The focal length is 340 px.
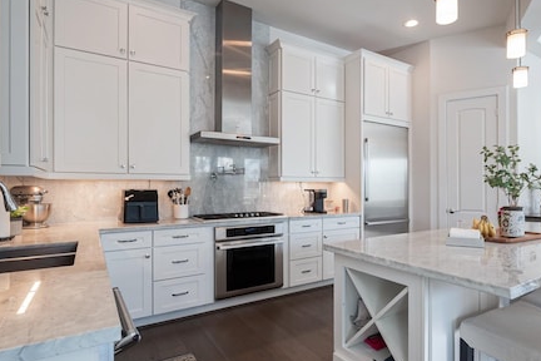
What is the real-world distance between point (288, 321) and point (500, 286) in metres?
2.33

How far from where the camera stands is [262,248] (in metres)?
3.58

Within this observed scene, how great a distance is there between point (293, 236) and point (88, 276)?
2.51 meters

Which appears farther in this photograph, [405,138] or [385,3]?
[405,138]

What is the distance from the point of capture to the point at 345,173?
4.39 m

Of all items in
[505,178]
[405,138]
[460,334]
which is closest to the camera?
[460,334]

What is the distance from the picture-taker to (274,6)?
3.65 meters

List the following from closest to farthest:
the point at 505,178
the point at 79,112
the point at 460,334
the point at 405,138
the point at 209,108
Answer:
the point at 460,334 < the point at 505,178 < the point at 79,112 < the point at 209,108 < the point at 405,138

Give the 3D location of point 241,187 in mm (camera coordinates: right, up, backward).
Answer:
(-310, -64, -4071)

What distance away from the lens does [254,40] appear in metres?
4.09

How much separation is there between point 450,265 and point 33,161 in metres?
2.11

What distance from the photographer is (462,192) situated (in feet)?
13.2

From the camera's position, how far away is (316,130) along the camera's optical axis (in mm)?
4185

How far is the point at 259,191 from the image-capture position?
4188 millimetres

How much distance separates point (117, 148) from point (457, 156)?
3.77m

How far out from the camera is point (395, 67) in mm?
4339

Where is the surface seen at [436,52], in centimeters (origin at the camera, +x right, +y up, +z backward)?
(222, 172, -422)

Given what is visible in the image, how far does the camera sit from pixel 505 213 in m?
1.91

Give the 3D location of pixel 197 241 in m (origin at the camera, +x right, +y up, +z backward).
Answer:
(-0.63, -0.53, -3.28)

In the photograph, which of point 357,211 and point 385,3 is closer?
point 385,3

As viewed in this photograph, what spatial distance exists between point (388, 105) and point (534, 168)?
2.41 meters

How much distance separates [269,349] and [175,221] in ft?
4.66
